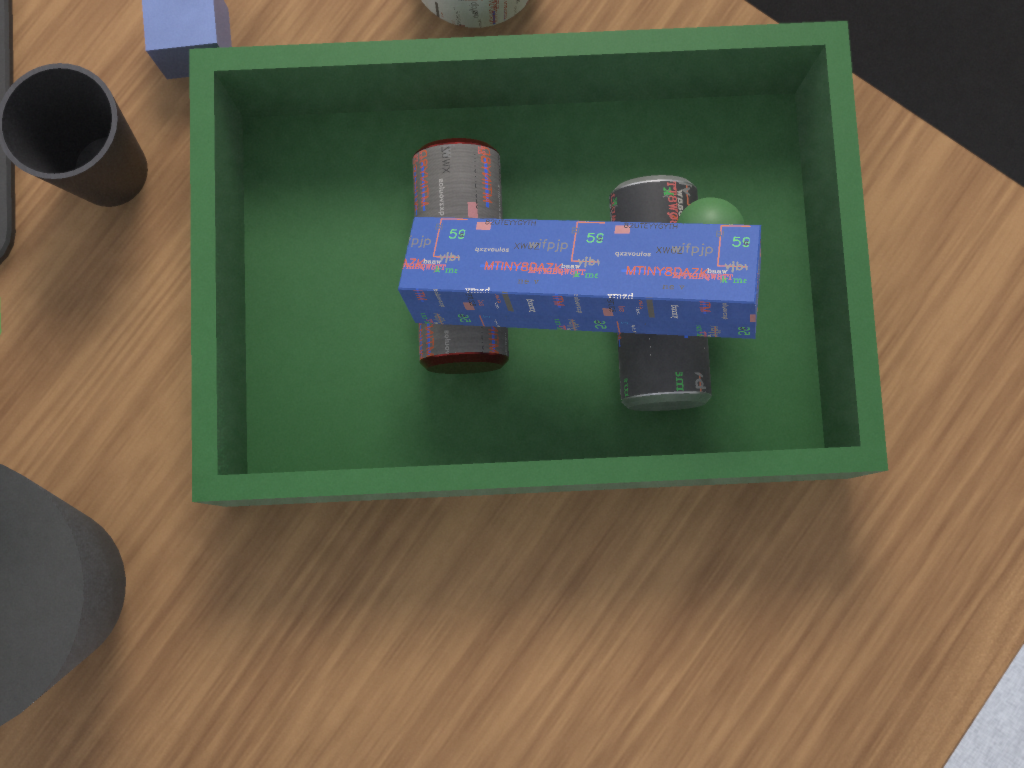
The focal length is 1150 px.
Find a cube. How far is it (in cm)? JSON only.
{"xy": [183, 31], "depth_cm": 69.8}
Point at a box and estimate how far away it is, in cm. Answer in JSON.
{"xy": [584, 275], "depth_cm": 60.0}
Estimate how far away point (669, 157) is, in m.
0.729
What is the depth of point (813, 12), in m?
1.310
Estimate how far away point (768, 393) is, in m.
0.708
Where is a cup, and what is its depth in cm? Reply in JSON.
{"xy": [71, 133], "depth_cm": 71.0}
